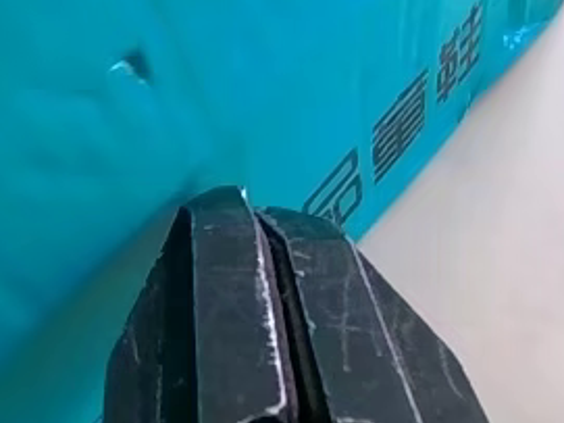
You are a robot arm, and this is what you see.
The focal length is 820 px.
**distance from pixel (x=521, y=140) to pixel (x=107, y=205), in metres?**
0.125 m

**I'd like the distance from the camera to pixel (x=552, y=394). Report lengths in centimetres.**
15.2 cm

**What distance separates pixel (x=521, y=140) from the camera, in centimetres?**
18.5 cm

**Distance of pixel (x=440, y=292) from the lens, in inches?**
6.5 in

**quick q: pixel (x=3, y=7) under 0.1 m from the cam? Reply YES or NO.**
YES

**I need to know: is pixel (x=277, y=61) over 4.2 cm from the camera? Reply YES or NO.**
YES

